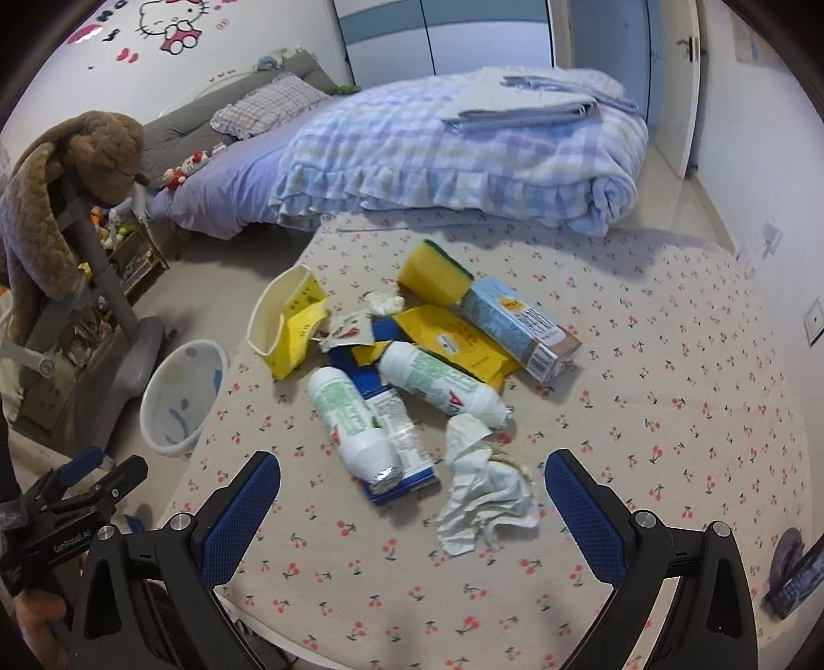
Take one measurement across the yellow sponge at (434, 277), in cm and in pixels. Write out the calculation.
Real span ≈ 6.0 cm
Endpoints: (408, 255), (460, 299)
Span in the image = √((460 − 408)² + (299 − 255)²) = 68 px
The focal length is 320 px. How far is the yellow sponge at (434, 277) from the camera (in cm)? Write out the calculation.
Depth = focal length × real span ÷ span in the image = 320 × 6.0 ÷ 68 = 28.2 cm
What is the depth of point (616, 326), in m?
0.30
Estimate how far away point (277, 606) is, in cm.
19.5
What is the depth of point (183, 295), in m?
1.09
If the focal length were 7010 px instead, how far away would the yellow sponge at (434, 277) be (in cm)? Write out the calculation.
Depth = focal length × real span ÷ span in the image = 7010 × 6.0 ÷ 68 = 618.5 cm
